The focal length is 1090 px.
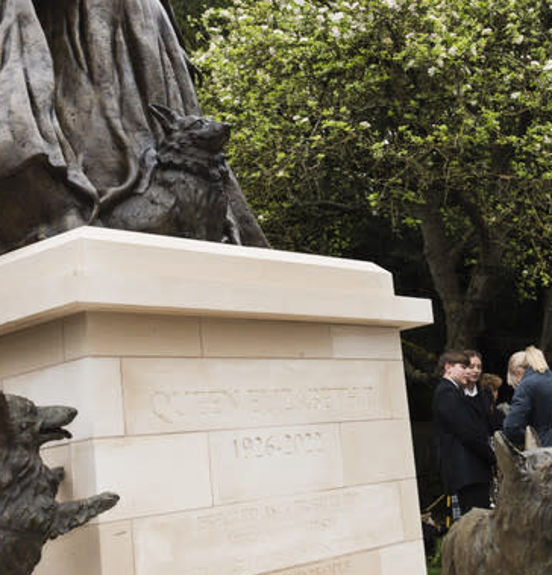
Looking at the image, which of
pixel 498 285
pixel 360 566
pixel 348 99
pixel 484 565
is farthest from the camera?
pixel 498 285

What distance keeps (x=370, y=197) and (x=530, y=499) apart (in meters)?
11.1

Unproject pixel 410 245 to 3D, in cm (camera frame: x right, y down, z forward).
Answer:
(233, -74, 1893)

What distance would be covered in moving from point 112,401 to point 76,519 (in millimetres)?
518

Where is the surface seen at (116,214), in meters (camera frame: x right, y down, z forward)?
(-0.67, -0.30, 4.53)

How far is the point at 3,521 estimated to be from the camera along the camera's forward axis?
3.28m

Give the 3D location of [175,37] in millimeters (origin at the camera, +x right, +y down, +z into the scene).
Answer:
(-509, -1261, 5445)

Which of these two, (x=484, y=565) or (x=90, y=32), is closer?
(x=484, y=565)

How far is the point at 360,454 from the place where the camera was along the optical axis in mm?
4832

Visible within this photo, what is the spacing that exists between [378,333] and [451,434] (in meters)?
3.64

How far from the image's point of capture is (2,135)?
4.26m

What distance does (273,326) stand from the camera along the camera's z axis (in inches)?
179

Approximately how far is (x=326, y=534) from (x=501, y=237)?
11.0 meters

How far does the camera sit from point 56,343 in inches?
151

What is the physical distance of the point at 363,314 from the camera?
4924mm

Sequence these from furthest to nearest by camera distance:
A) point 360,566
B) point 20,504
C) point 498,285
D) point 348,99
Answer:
point 498,285
point 348,99
point 360,566
point 20,504

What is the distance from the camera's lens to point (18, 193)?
4.30 meters

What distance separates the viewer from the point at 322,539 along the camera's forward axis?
14.7 ft

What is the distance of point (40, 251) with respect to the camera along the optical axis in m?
3.92

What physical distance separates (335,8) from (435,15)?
149 cm

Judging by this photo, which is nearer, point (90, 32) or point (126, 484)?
point (126, 484)

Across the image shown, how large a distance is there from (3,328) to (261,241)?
175cm

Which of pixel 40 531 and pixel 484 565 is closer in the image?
pixel 40 531
